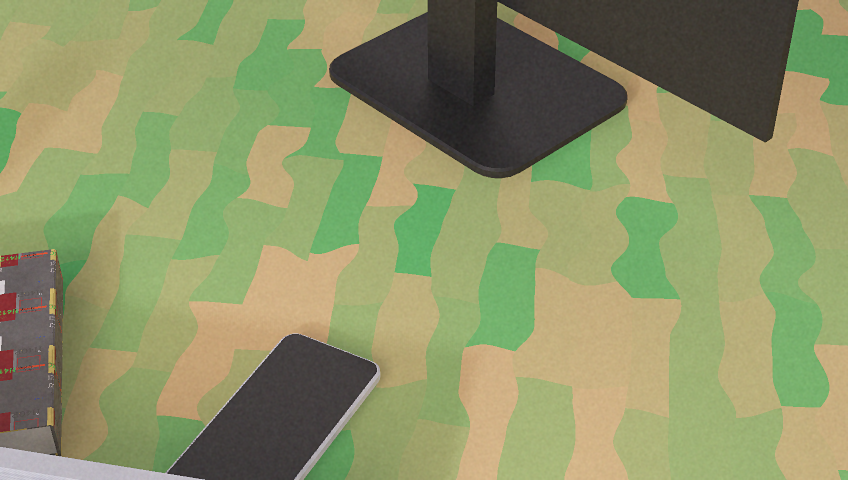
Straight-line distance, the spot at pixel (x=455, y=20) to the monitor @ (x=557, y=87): 11.4 centimeters.
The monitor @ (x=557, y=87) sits 117.3 centimeters from the camera.
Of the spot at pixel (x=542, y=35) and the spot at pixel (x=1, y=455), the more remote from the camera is the spot at pixel (x=542, y=35).
